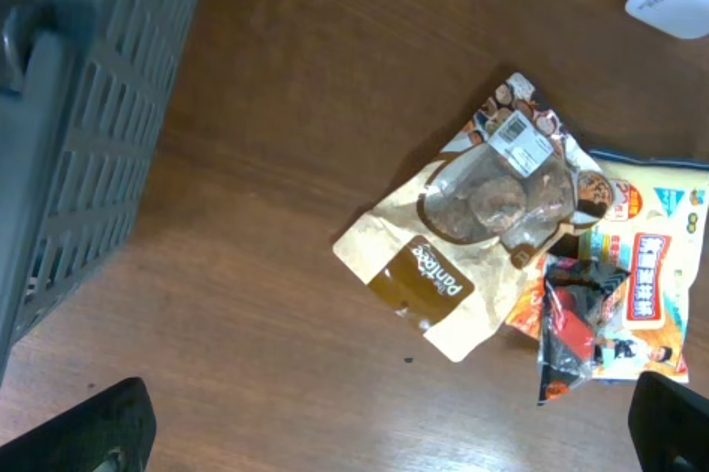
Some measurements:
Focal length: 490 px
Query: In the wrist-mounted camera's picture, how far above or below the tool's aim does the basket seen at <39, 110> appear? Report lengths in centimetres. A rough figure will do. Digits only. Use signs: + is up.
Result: 4
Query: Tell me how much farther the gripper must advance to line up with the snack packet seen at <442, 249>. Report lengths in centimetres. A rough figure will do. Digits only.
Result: 30
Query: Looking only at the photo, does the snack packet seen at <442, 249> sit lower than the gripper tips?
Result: no
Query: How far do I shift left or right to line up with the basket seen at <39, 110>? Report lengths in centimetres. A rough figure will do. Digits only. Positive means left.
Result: 10
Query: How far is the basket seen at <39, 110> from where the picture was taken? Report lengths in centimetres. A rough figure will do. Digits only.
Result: 14
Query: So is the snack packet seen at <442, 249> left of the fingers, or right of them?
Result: right
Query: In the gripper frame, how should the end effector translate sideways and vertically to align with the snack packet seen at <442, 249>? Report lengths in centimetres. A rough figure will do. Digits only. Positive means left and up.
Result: -4, -13
